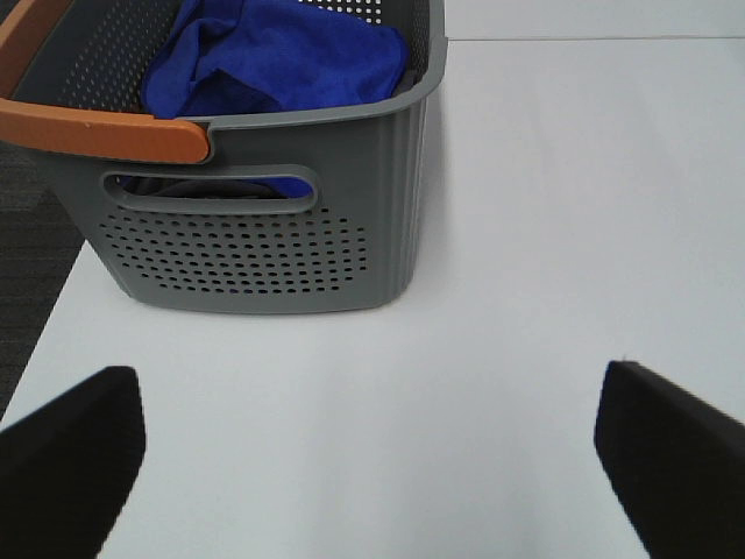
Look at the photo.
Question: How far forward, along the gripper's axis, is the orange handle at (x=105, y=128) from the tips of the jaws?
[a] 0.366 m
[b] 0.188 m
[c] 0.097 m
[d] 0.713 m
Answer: b

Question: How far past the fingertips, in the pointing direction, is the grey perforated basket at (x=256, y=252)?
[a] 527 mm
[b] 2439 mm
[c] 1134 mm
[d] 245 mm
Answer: d

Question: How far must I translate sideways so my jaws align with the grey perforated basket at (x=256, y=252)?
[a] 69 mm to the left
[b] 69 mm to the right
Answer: a

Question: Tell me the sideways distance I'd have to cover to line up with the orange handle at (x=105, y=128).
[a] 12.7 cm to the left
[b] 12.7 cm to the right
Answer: a

